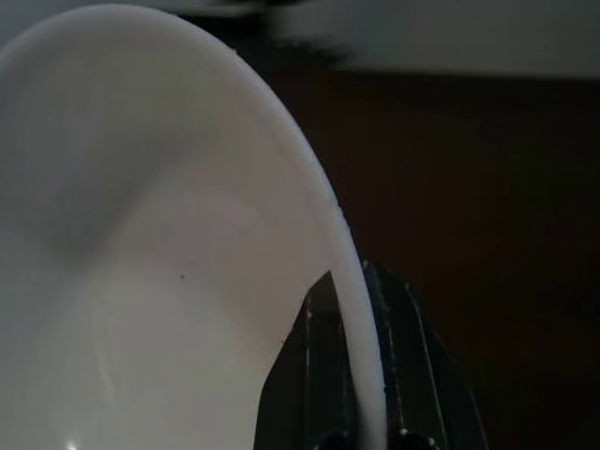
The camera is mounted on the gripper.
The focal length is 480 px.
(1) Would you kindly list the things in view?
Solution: A white bowl-like object, two dark gripper fingers, a dark brown surface and a blurry dark shape in the background are in view.
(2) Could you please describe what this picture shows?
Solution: A dim close-up shows dark gripper fingers on either side of the rim of a white, bowl-like object, with a dark brown surface behind it.
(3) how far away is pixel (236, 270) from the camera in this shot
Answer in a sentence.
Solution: Pixel (236, 270) appears at a camera distance of 12.0 cm.
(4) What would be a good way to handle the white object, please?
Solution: Grip its rim gently and keep it level.
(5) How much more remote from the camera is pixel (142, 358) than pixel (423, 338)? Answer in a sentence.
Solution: The depth gap between pixel (423, 338) and the farther pixel (142, 358) is 6.3 cm.
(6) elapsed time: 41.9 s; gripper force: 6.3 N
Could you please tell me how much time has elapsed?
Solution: The elapsed time is 41.9 s.
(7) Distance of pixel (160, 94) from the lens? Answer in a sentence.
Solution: In camera coordinates, pixel (160, 94) has a depth of 10.7 cm.
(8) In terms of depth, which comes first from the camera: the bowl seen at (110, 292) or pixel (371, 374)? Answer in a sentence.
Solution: Looking at the bowl seen at (110, 292) and pixel (371, 374), what sits nearer the lens is pixel (371, 374).
